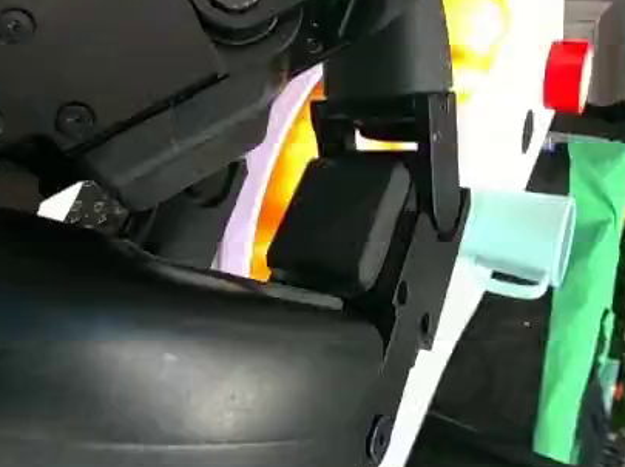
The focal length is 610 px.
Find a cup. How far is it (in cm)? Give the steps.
Position in the image: (522, 236)
Edge pixels: (509, 296), (522, 192)
Size in the image = √((522 - 509)² + (296 - 192)²) = 105 px
True size ≈ 9.0 cm
Depth = focal length · true size / size in the image = 610 · 9.0 / 105 = 52.3 cm
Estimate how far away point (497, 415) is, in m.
0.885
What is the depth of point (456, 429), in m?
0.861
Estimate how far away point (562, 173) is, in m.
1.178
